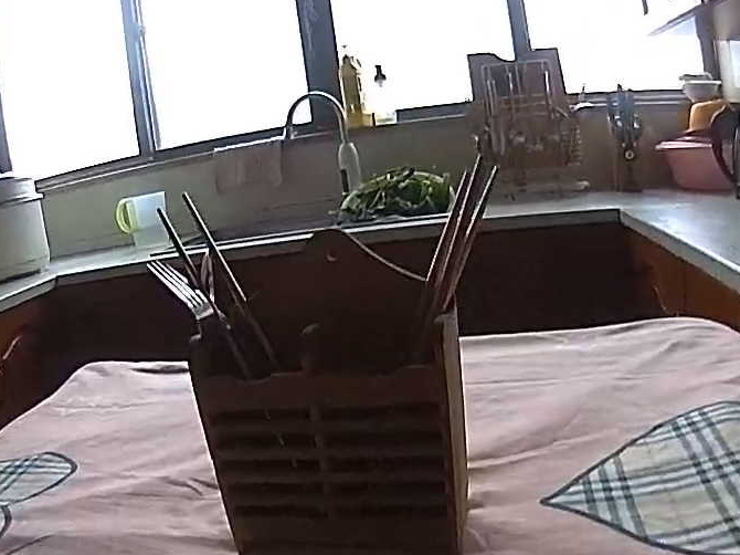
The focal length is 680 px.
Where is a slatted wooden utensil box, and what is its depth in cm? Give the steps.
Location: (319, 459)
Edges: (213, 460), (464, 434)
Apparent size = sqrt((464 - 213)**2 + (460 - 434)**2) = 252 px
True size ~ 14.9 cm
Distance from the camera = focal length * true size / apparent size = 680 * 14.9 / 252 = 40.2 cm
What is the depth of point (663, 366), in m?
0.604
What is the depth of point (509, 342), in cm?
74.2
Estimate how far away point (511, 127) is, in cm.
173.9
